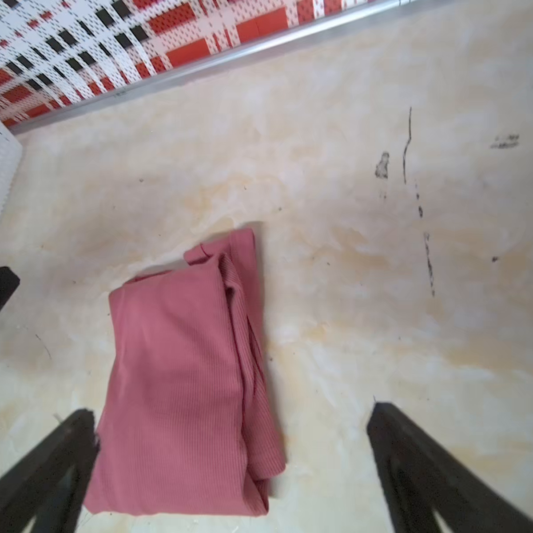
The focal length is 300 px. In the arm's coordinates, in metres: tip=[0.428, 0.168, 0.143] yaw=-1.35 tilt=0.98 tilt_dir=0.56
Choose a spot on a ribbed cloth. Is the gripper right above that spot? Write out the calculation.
Ribbed cloth: at (190, 456)
Going straight down, the gripper lands at: (316, 418)
Gap right in the image ≈ -0.072 m
Gap up in the image ≈ -0.020 m
Image right, in the arm's axes = (cos(yaw), sin(yaw)) = (cos(-1.35), sin(-1.35)) = (0.219, -0.976)
Image up, in the arm's axes = (-sin(yaw), cos(yaw)) = (0.976, 0.219)
Move = gap right * image right + gap up * image up = -0.072 * (0.219, -0.976) + (-0.020) * (0.976, 0.219) = (-0.035, 0.066) m
Goal = tip + move = (0.428, 0.168) + (-0.035, 0.066) = (0.393, 0.234) m
Length of the move = sqrt((-0.035)^2 + 0.066^2) = 0.075 m
Lined up (within 0.02 m)? 0.075 >= 0.02, so no
